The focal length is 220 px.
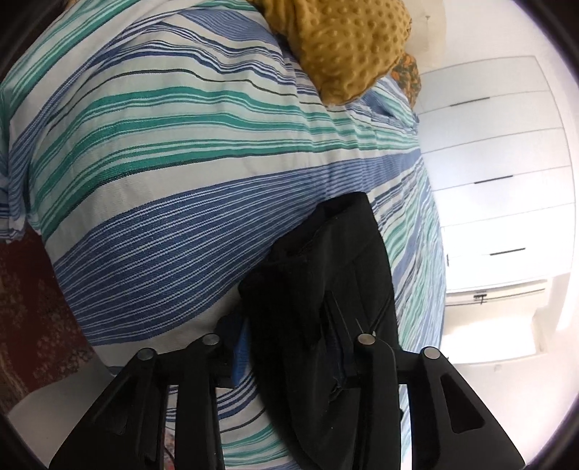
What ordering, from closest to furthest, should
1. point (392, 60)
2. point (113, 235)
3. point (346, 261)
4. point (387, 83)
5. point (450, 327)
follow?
1. point (113, 235)
2. point (346, 261)
3. point (392, 60)
4. point (387, 83)
5. point (450, 327)

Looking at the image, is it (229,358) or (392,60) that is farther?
(392,60)

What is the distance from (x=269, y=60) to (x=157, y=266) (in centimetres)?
20.5

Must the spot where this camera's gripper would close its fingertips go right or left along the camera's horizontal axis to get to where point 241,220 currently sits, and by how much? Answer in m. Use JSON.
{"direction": "left", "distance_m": 0.025}

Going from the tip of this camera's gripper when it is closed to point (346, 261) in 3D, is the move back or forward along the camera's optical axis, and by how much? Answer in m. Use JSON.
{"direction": "forward", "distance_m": 0.026}

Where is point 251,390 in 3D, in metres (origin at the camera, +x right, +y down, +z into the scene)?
(-0.020, 0.084, 0.102)

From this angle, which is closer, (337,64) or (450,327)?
(337,64)

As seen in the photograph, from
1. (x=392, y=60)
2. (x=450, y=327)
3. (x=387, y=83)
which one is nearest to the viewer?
(x=392, y=60)

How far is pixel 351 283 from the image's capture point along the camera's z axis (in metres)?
0.16

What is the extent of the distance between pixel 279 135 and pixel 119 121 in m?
0.12

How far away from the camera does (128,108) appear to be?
0.238 ft

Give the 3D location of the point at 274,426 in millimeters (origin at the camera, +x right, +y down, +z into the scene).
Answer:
(-8, 119, 105)

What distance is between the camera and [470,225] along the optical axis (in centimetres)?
172.2

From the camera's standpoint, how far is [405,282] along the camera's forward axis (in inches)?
16.40

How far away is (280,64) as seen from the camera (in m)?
0.18

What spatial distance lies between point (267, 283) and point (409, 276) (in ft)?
1.45

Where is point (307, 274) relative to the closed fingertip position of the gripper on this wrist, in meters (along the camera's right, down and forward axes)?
(0.010, -0.018, -0.025)

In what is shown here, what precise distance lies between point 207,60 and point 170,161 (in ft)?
0.29

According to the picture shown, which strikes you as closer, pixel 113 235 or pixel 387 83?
pixel 113 235

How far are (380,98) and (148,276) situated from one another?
0.55 metres

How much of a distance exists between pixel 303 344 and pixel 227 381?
5.0cm

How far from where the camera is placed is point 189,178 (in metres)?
0.10

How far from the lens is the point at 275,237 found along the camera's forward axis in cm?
14.6

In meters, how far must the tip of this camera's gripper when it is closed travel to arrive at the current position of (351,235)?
0.07

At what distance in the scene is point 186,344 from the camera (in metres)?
0.09

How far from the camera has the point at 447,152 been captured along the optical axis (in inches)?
64.75

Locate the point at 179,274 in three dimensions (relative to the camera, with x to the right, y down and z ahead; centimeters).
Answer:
(-4.8, 1.6, 9.1)
